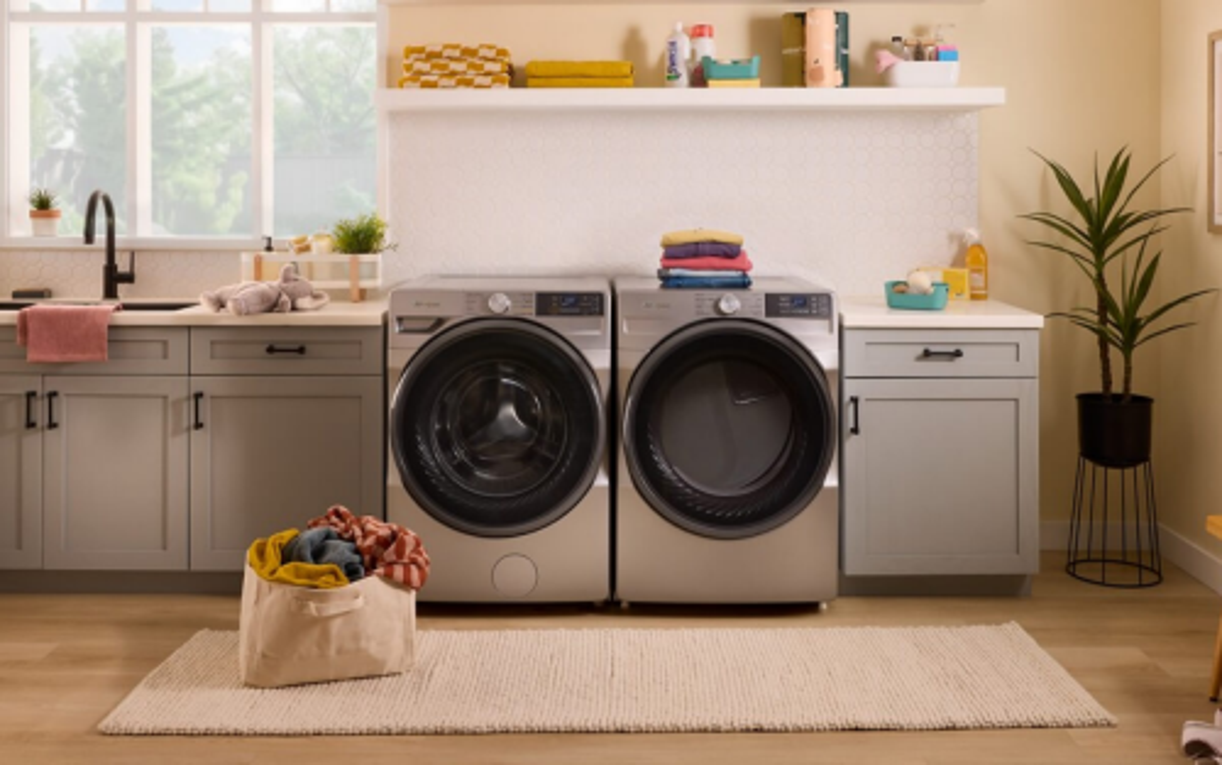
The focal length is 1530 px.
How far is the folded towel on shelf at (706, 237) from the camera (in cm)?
439.8
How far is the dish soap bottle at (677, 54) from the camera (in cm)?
477.3
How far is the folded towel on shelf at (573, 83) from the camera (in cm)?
475.4
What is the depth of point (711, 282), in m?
4.303
